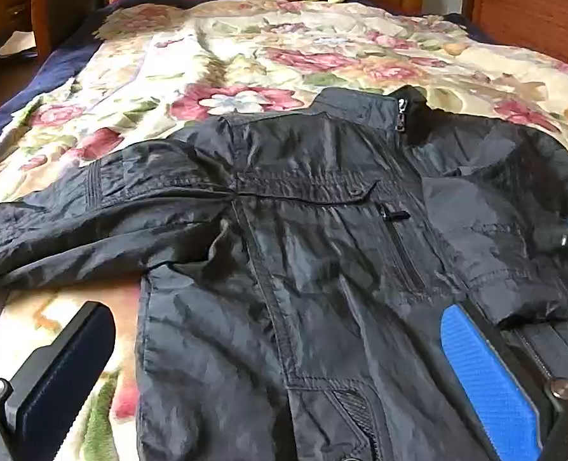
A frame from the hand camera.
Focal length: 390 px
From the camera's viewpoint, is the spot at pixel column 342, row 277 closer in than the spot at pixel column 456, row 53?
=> yes
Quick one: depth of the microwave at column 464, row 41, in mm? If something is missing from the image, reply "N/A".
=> N/A
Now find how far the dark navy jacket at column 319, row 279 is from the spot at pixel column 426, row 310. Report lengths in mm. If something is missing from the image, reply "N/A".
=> 83 mm
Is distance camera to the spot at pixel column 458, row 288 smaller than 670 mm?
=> yes
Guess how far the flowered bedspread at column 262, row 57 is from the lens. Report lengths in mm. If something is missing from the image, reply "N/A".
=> 814 mm
